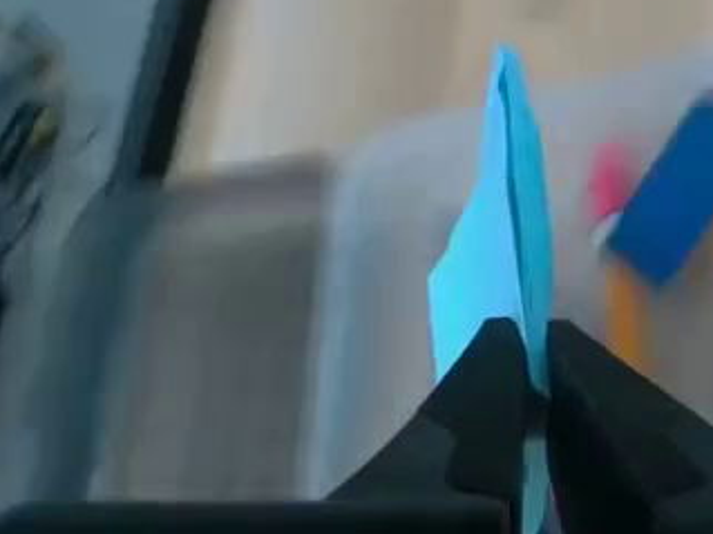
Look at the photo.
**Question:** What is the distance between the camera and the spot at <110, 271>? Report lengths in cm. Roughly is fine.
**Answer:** 33

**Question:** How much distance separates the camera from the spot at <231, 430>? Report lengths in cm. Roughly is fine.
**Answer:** 27

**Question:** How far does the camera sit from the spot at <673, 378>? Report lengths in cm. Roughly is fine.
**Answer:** 18

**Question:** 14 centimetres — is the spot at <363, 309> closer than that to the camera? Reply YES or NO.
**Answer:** NO

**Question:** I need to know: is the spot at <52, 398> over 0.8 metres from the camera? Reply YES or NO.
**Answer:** NO

